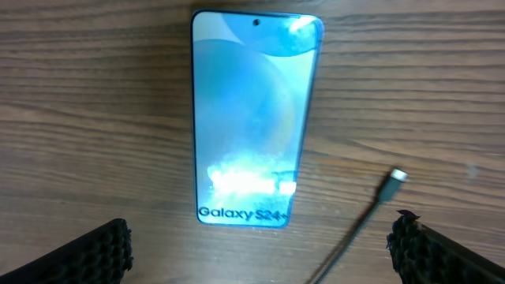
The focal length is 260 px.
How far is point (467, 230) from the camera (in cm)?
22.7
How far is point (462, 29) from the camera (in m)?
0.154
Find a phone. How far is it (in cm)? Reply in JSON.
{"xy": [255, 48], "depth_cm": 15.0}
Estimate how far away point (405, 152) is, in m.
0.191
